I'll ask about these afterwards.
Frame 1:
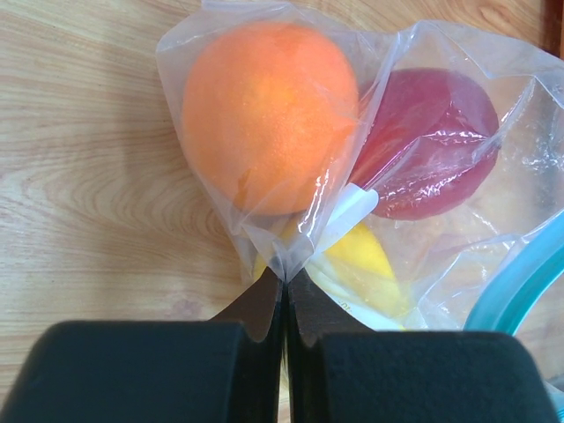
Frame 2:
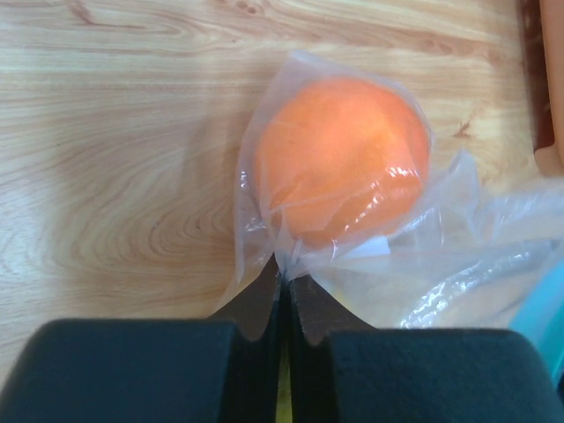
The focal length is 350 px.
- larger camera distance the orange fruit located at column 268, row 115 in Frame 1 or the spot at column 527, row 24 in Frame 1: spot at column 527, row 24 in Frame 1
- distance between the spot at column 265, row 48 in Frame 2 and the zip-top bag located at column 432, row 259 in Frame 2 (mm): 204
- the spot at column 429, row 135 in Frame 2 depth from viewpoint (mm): 248
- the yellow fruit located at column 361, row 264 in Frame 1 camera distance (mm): 170
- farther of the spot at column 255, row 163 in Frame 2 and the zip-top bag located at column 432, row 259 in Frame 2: zip-top bag located at column 432, row 259 in Frame 2
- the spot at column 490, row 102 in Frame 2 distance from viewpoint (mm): 287
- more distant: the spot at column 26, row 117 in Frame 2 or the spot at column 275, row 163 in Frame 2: spot at column 275, row 163 in Frame 2
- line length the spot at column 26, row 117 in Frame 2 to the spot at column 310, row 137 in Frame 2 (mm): 128
